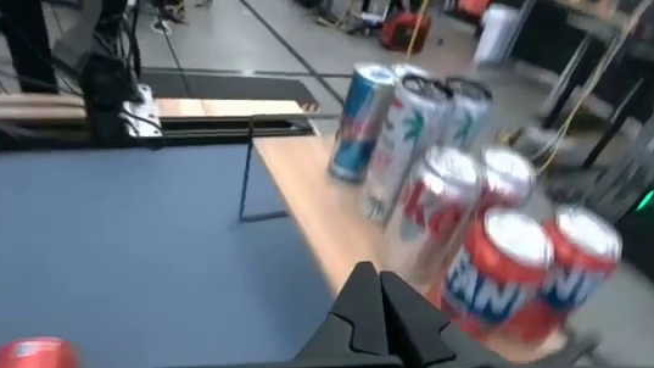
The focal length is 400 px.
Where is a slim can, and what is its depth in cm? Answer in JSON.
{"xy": [423, 95], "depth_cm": 36.6}
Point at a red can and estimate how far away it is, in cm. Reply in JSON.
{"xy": [491, 282], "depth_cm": 28.0}
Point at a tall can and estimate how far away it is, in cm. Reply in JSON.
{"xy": [372, 89], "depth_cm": 41.6}
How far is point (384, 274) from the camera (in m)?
0.100
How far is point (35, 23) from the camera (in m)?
0.935
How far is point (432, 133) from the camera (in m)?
0.381
